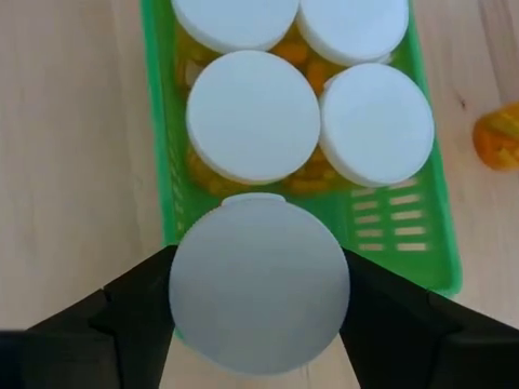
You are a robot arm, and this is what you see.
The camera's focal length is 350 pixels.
(1) When the pill bottle at (377, 124) is spotted before the white cap at (253, 106) during a straight side-to-side glance across the photo, toward which side, right or left, is the glance moving?
Solution: left
(2) If the pill bottle at (377, 124) were nudged away from the picture's centre line, which way would it travel, left or right?
Solution: right
(3) If the camera were level and pointing due north, would the green basket at (389, 222) be toward the west or east?
Solution: east
